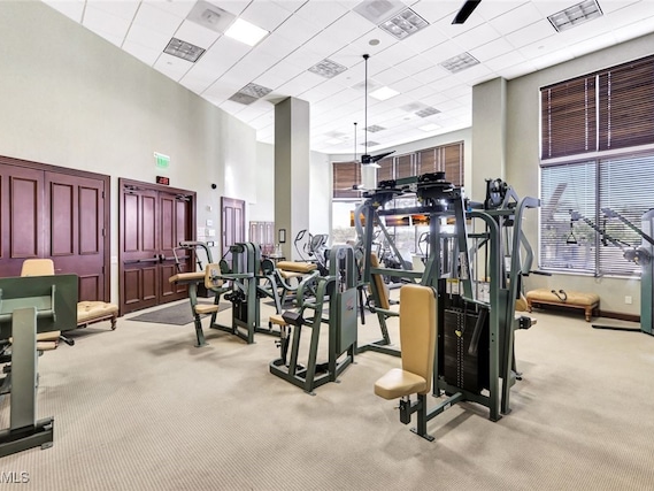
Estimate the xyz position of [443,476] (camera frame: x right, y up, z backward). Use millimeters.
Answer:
(695, -1385, -2069)

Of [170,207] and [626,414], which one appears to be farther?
[170,207]

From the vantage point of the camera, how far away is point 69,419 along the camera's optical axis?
102 inches

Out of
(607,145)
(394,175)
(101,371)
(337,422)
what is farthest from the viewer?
(394,175)

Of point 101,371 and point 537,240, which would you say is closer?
point 101,371

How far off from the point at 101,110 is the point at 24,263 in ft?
8.83

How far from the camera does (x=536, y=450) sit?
2.34m

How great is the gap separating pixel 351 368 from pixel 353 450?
139cm

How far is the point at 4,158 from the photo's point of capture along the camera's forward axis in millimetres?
4263

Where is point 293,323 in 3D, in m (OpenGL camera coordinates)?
(-0.32, -0.74, -3.22)

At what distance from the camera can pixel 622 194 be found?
591cm

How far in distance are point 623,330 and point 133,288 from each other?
8086 mm

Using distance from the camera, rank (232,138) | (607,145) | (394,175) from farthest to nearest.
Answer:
(394,175), (232,138), (607,145)

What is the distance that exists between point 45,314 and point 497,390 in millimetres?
3427

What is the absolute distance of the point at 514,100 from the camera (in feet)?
22.8

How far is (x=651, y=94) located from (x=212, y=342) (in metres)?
7.72

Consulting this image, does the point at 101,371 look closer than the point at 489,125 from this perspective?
Yes

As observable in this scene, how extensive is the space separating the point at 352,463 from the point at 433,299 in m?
1.17

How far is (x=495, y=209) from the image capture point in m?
3.32

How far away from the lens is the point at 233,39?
5380 millimetres

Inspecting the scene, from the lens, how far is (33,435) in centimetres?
226

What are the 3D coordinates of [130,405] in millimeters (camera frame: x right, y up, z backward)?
(-1670, -1355, -2849)

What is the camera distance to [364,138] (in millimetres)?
10710
